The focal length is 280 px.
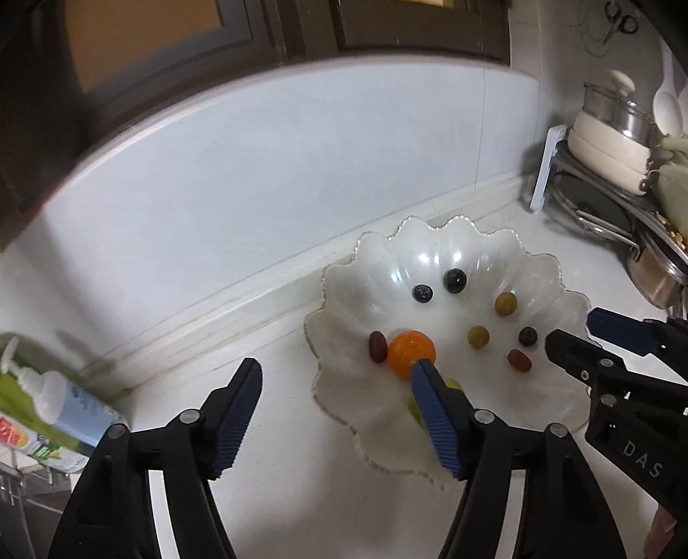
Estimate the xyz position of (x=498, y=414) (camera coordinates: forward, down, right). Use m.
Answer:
(0.204, 0.123, 0.145)

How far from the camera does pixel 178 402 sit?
0.256m

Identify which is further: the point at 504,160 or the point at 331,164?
the point at 504,160

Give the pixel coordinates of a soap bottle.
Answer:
[58, 390]

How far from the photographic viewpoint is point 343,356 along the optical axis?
244 mm

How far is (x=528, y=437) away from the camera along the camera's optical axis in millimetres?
62

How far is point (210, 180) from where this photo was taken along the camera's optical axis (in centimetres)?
20.5

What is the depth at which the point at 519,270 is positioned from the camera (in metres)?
0.273

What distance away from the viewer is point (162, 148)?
0.164m

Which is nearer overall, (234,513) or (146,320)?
(234,513)

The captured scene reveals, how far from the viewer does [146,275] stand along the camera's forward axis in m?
0.220

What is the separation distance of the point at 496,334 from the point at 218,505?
0.338 m

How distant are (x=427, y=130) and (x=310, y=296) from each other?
0.247 m

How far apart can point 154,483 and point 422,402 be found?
1.010 ft

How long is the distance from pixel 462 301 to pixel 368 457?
8.32 inches

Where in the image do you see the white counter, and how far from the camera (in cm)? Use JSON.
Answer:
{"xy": [259, 516], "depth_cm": 17.0}

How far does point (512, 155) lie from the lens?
382 mm

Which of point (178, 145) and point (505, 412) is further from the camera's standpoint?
point (505, 412)

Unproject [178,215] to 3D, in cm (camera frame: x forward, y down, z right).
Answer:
(20.7, -5.8, -14.5)
